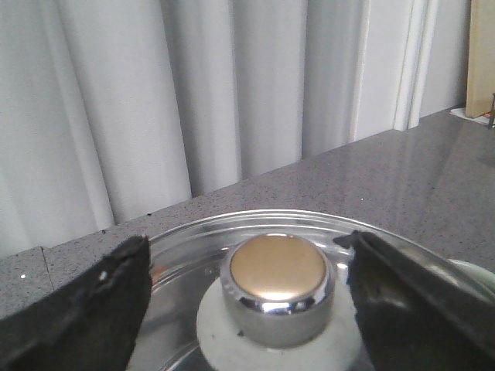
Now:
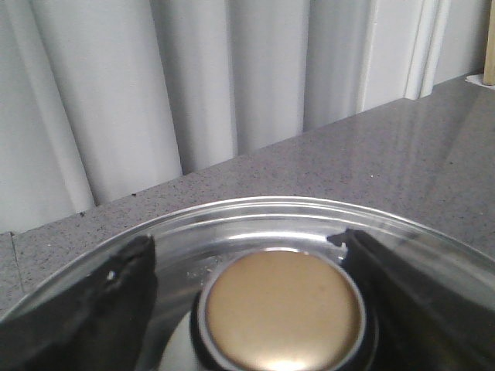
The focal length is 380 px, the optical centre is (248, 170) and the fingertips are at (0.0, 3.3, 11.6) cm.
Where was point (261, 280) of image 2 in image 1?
[262, 251]
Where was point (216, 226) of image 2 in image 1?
[223, 235]
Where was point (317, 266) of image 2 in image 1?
[300, 242]
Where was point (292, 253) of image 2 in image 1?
[283, 237]
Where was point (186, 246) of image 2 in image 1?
[195, 252]
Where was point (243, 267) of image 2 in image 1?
[251, 245]
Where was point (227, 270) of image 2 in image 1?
[240, 248]
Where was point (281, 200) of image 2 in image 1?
[280, 212]
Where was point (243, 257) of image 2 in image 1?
[251, 240]
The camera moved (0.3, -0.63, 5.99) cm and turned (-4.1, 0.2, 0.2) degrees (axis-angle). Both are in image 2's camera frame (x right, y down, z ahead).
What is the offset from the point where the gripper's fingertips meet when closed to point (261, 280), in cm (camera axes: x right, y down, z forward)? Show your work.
In image 1: (262, 251)
Lens distortion: small
Corrected for the turn = (262, 251) rotated by (4.1, -0.2, -0.2) degrees = (261, 223)
Disparity in y = 223 − 280 = -57 px
Pixels from centre = 223 − 170 = 53 px
Depth = (focal length × move down − pixels from centre × move ahead) ÷ disparity = (380 × (-0.63) − 53 × 5.99) ÷ (-57) = (-239.4 − 317.47) ÷ (-57) = -556.87 ÷ (-57) = 9.8 cm
Right of the camera = (x − centre x) × depth ÷ focal length = (261 − 248) × 9.8 ÷ 380 = 0.3 cm
Down from the camera = (y − centre y) × depth ÷ focal length = (280 − 170) × 9.8 ÷ 380 = 2.8 cm
From the fingertips = (right, down, depth) − fingertips = (0.3, 2.8, 9.8) − (0.0, 3.3, 11.6) = (0.3, -0.5, -1.8) cm
Would the fingertips close on that exact spot? maybe
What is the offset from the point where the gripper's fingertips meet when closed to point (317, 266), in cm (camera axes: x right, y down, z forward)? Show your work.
In image 1: (300, 242)
Lens distortion: small
Corrected for the turn = (300, 242) rotated by (4.1, -0.2, -0.2) degrees = (298, 214)
Disparity in y = 214 − 266 = -52 px
Pixels from centre = 214 − 170 = 44 px
Depth = (focal length × move down − pixels from centre × move ahead) ÷ disparity = (380 × (-0.63) − 44 × 5.99) ÷ (-52) = (-239.4 − 263.56) ÷ (-52) = -502.96 ÷ (-52) = 9.7 cm
Right of the camera = (x − centre x) × depth ÷ focal length = (317 − 248) × 9.7 ÷ 380 = 1.8 cm
Down from the camera = (y − centre y) × depth ÷ focal length = (266 − 170) × 9.7 ÷ 380 = 2.5 cm
From the fingertips = (right, down, depth) − fingertips = (1.8, 2.5, 9.7) − (0.0, 3.3, 11.6) = (1.8, -0.8, -1.9) cm
Would the fingertips close on that exact spot? maybe
